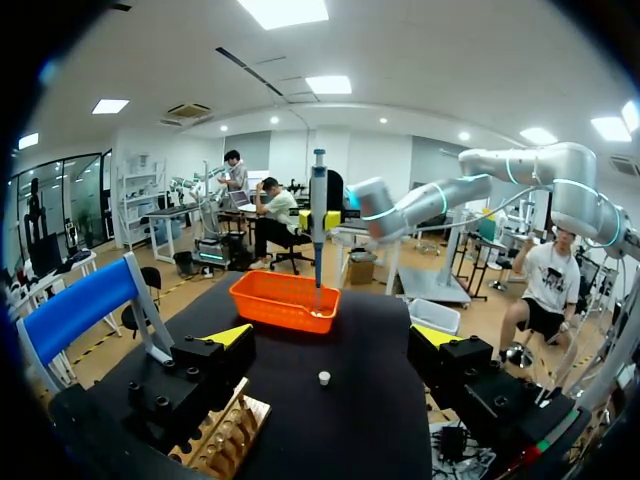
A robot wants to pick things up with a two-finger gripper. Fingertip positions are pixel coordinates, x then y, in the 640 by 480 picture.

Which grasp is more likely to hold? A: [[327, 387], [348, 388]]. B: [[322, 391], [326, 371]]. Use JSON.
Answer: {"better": "B", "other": "finger_hits_object"}

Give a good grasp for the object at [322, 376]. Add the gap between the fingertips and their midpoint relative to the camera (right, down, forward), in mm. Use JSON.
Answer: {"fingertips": [[314, 380], [334, 381]], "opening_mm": 41, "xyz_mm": [-11, 266, 371]}

